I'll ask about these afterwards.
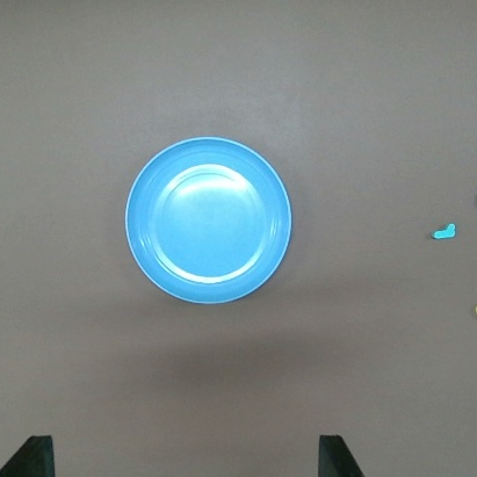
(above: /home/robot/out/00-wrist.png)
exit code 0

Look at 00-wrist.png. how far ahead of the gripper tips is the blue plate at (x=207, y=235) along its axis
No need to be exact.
40 cm.

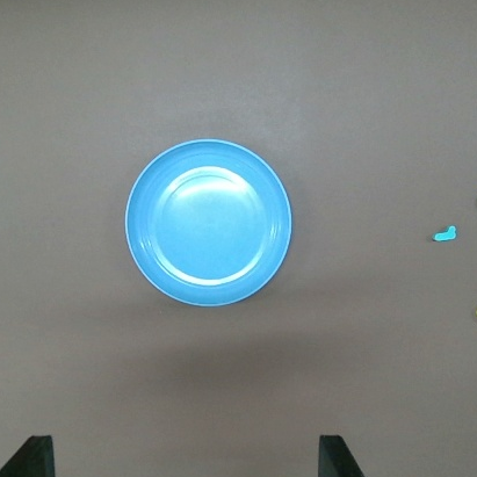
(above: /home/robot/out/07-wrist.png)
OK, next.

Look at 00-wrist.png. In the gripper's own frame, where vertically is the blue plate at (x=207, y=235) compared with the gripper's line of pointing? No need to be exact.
Up: 8 cm.

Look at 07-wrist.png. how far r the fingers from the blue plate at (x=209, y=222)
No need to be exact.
41 cm.

